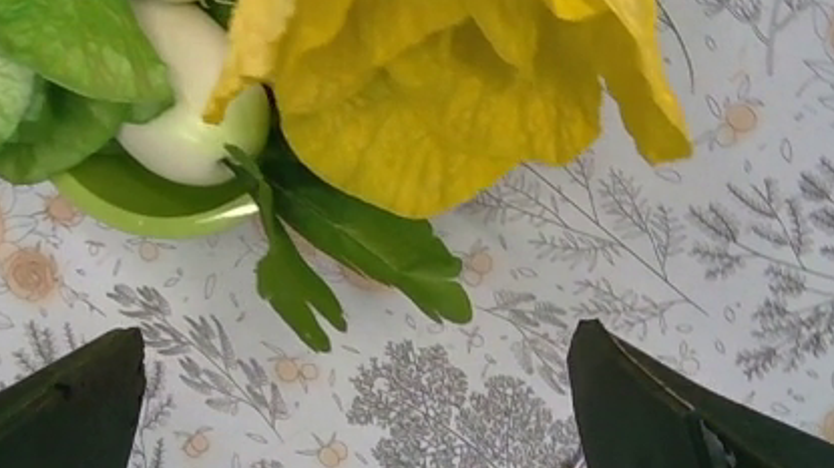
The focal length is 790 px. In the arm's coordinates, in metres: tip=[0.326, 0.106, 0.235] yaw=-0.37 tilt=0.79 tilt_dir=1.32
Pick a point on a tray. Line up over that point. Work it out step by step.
Tray: pixel (125, 185)
Going straight down, the gripper lands at: (408, 261)
Offset right in the picture ≈ -0.112 m
Offset up in the picture ≈ 0.028 m
Picture right, in the arm's axes = (cos(yaw), sin(yaw)) = (cos(-0.37), sin(-0.37)) = (0.932, -0.362)
Picture up, in the arm's axes = (-sin(yaw), cos(yaw)) = (0.362, 0.932)
Move = offset right × picture right + offset up × picture up = -0.112 × (0.932, -0.362) + 0.028 × (0.362, 0.932) = (-0.094, 0.067) m
Goal = tip + move = (0.326, 0.106) + (-0.094, 0.067) = (0.232, 0.173) m
Length of the move = √((-0.094)² + 0.067²) = 0.115 m
Already lined up (within 0.02 m)? 0.115 ≥ 0.02, so no
